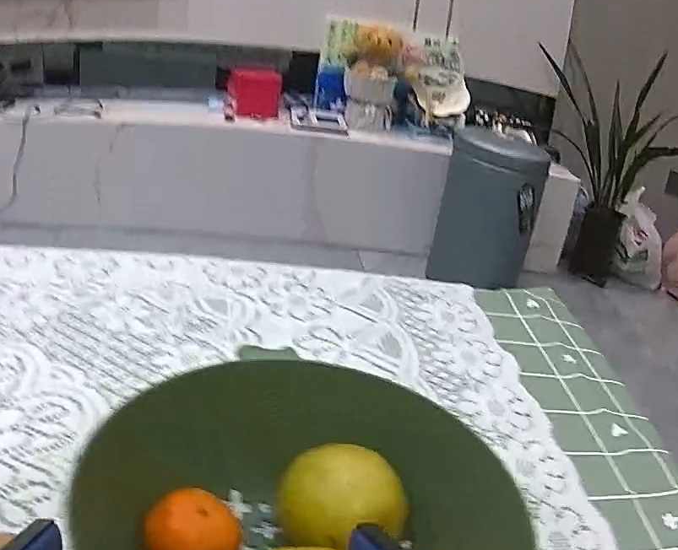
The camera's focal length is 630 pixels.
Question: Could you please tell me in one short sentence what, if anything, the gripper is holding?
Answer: The gripper does not appear to be holding anything.

Question: What distance separates the green checked cloth located at 631,423 from the camera? In feet, please.
Answer: 1.6

Question: What's the depth of pixel 217,102 in this frame? In feet, please.
Answer: 5.7

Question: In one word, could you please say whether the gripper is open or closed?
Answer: Open

Question: The green bowl located at 487,491 is how far from the camera? In feet, please.
Answer: 0.9

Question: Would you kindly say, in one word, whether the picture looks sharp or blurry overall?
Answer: Blurry

